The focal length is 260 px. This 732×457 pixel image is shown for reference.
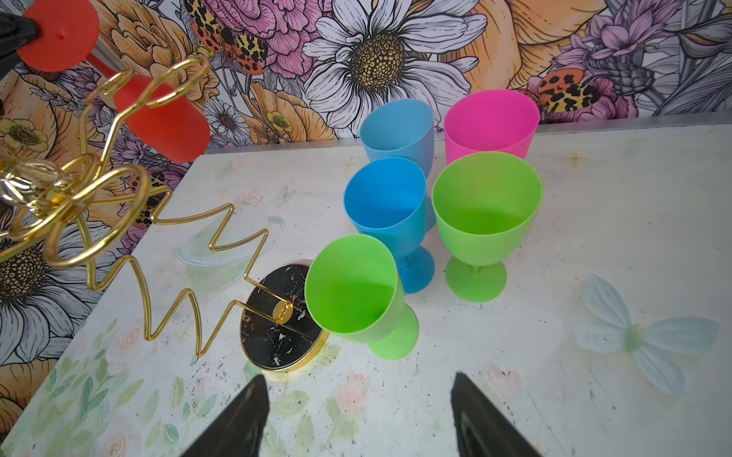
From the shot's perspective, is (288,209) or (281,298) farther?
(288,209)

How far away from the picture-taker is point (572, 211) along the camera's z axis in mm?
346

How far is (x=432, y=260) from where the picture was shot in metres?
0.375

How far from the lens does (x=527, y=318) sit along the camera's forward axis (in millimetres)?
305

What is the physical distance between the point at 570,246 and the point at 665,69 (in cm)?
26.3

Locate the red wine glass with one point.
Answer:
[167, 125]

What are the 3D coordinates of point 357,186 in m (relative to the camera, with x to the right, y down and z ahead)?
(-0.002, -0.056, 0.277)

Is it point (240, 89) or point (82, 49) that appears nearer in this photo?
point (82, 49)

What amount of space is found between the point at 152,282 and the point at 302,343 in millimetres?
426

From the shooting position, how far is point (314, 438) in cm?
31.8

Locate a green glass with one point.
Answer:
(352,288)

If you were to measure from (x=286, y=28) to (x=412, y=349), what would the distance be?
0.521 meters

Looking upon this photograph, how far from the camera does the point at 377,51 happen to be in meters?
0.427

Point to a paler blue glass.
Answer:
(396,125)

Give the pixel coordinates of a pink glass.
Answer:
(492,122)

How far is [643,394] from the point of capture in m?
0.246

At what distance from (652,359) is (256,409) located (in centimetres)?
37.4

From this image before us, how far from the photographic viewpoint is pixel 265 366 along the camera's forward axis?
36.0cm

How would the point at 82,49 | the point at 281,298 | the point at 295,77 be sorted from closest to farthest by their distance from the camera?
the point at 82,49 < the point at 281,298 < the point at 295,77

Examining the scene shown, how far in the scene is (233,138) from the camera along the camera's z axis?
2.392 feet

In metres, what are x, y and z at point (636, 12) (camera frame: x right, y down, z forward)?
(0.332, -0.258, 0.308)
